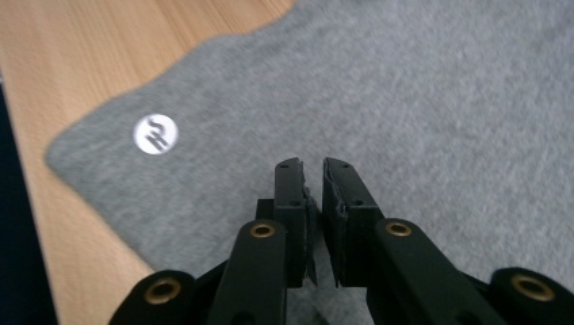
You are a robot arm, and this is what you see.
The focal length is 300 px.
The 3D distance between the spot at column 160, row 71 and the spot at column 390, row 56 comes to 134 mm.
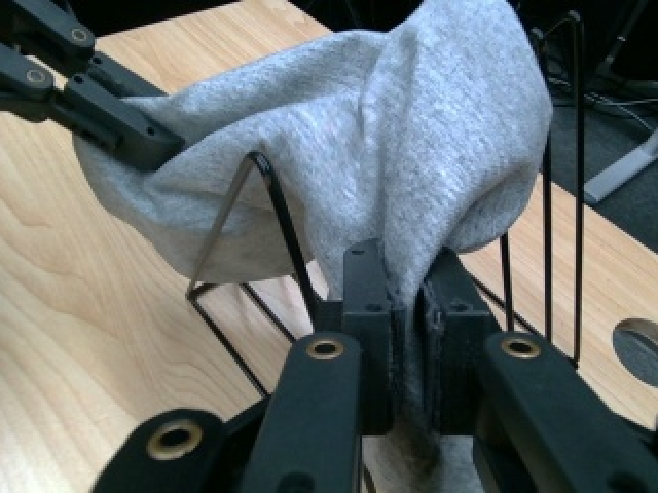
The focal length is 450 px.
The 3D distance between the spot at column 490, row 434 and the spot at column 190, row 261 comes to 155 mm.
